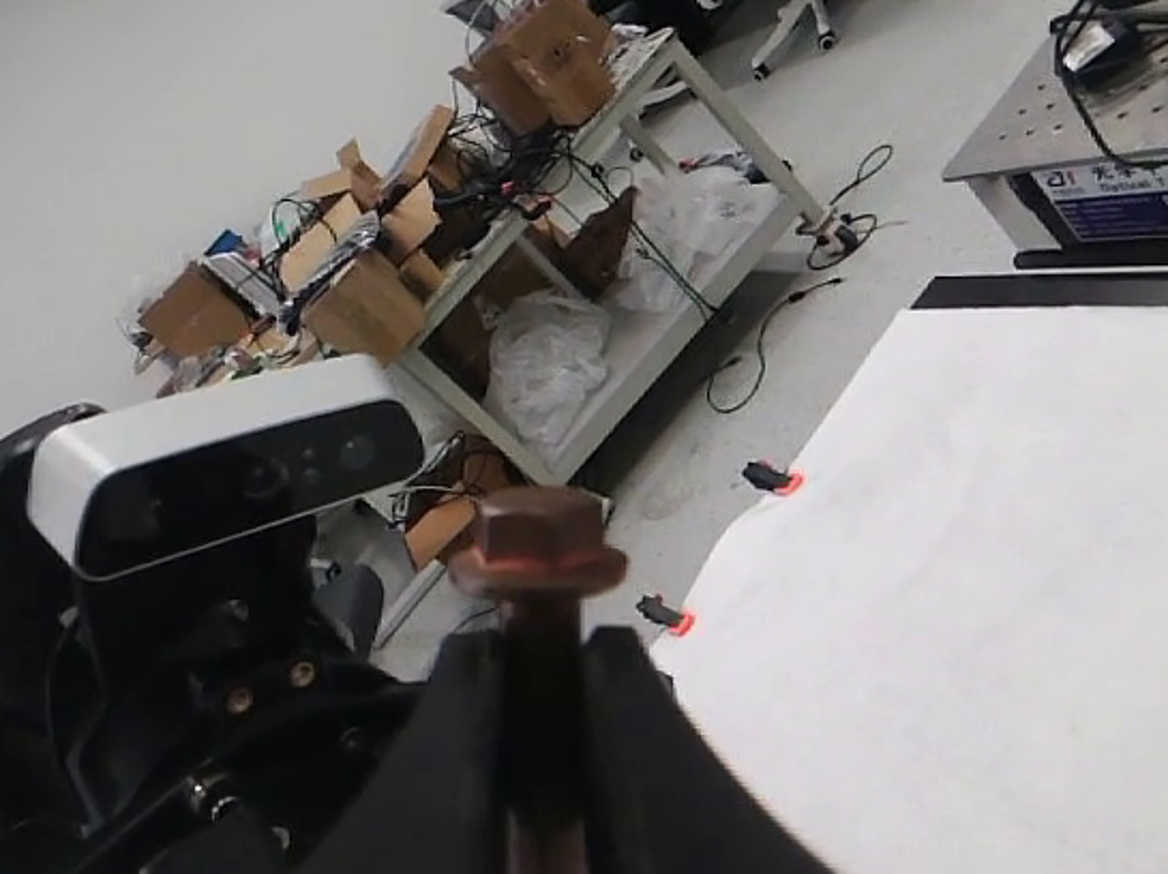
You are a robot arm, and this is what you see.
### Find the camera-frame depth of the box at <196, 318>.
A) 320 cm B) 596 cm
A

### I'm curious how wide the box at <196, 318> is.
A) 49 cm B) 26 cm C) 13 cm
B

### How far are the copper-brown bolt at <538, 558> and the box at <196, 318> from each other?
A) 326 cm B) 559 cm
A

